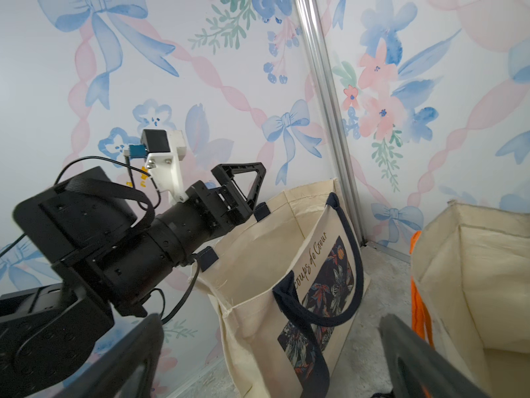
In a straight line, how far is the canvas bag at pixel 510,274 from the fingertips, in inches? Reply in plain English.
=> The gap between the jaw tips and the canvas bag at pixel 510,274 is about 12.6 in.
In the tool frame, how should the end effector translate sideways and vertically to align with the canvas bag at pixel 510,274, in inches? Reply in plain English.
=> The sideways and vertical offset from the gripper's axis to the canvas bag at pixel 510,274 is 10.7 in to the right and 4.1 in down.
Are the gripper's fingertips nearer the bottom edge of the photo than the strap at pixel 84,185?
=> Yes.
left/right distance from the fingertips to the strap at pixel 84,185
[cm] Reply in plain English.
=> The TCP must translate sideways to align with the strap at pixel 84,185, by 17.0 cm to the left.
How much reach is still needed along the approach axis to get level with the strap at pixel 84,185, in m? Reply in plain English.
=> Along where the gripper points, the separation between its tips and the strap at pixel 84,185 is 0.113 m.
